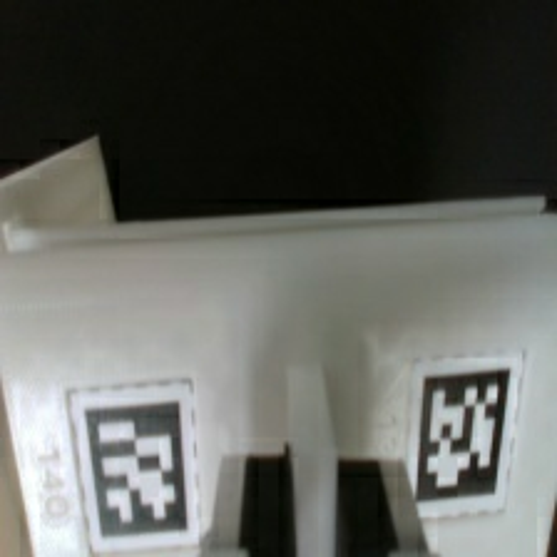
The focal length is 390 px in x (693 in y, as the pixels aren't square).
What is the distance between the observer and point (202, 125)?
0.439ft

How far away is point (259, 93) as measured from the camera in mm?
132

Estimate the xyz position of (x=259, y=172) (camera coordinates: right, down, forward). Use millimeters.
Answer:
(-8, -20, 137)

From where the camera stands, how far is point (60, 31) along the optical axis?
0.127 m

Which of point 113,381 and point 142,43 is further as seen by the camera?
point 142,43

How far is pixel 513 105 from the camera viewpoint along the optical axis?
0.444ft

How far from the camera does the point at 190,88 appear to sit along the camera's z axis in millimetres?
131

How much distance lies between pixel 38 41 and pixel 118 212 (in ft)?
0.127

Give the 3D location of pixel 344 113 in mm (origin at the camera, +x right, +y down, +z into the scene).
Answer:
(21, -31, 134)

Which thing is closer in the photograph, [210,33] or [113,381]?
[113,381]

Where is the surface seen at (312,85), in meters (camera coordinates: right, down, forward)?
(0.010, -0.036, 0.132)

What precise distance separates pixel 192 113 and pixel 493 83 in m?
0.102

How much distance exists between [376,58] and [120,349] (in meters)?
0.096

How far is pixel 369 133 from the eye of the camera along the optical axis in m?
0.136

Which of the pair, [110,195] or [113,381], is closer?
[113,381]

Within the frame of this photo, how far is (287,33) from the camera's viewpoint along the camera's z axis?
12.9 centimetres

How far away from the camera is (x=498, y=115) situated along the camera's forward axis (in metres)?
0.136

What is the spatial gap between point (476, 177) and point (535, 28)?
0.033 m

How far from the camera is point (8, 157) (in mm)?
134

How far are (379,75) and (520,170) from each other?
0.180ft
